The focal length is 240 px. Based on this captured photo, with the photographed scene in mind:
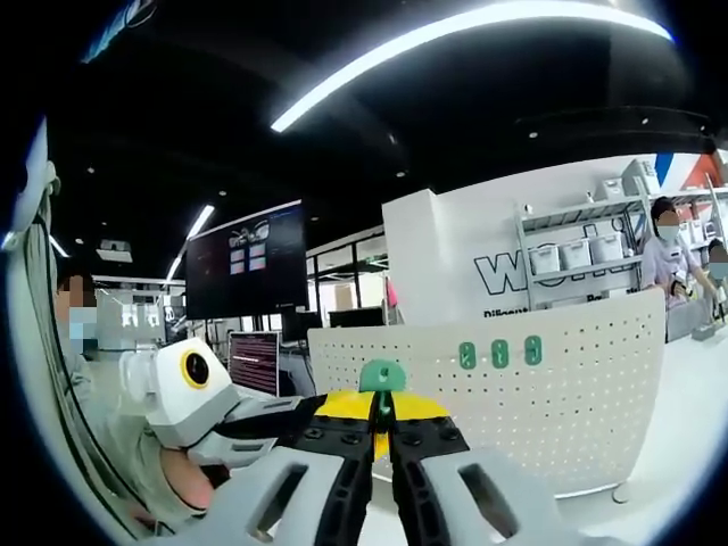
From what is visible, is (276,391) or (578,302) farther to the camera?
(578,302)

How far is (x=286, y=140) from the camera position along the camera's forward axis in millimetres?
2043

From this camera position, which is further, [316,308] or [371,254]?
[316,308]

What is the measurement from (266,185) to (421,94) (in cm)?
210.0

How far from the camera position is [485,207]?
2.685 m

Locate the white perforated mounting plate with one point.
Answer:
(569,421)

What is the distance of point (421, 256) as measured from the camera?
2.872m

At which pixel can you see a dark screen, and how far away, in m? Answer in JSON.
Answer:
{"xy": [245, 269], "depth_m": 0.720}

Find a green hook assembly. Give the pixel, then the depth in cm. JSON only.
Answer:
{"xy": [382, 374], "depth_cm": 12.8}

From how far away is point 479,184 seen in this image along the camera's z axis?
2.731 meters

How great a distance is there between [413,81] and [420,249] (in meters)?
1.919

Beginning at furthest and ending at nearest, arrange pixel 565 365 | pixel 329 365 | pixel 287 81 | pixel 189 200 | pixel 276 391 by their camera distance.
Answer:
pixel 189 200 → pixel 287 81 → pixel 276 391 → pixel 329 365 → pixel 565 365

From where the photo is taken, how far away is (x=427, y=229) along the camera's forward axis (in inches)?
112.36

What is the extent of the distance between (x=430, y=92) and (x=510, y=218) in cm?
168.7

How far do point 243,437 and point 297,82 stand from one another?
2151 mm

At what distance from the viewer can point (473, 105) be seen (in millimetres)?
1770

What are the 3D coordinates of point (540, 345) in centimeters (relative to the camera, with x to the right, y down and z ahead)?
(23.1, 9.3, 27.5)

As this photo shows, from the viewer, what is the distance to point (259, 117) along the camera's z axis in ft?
5.348

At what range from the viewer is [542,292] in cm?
225.0

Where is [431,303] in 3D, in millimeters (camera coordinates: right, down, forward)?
(631, 278, 2755)
